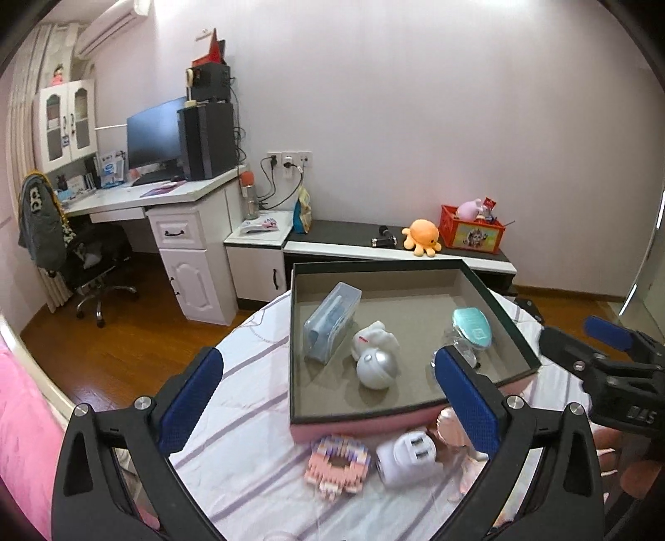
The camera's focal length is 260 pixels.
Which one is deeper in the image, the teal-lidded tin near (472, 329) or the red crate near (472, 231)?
the red crate
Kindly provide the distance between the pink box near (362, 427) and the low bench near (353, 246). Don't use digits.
forty-one inches
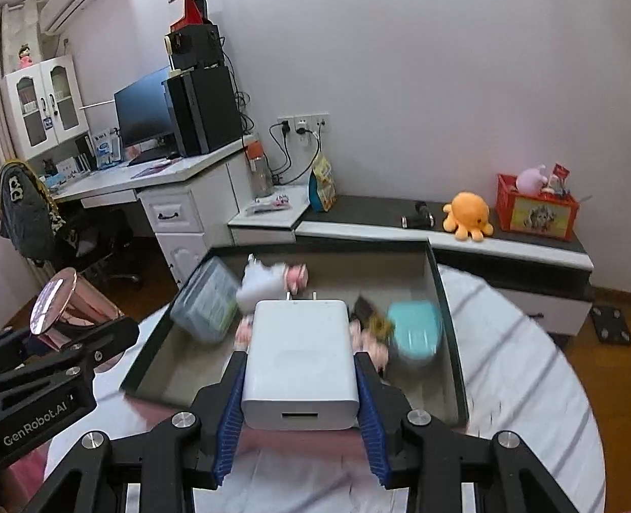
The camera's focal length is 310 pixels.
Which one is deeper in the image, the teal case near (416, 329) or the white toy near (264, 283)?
the white toy
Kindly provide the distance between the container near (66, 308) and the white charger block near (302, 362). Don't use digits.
five inches
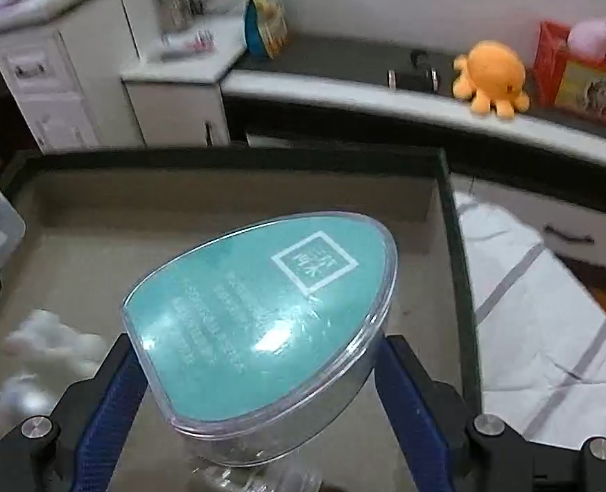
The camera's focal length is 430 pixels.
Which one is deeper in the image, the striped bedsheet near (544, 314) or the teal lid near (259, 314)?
the striped bedsheet
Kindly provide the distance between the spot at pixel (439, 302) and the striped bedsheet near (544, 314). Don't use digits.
three inches
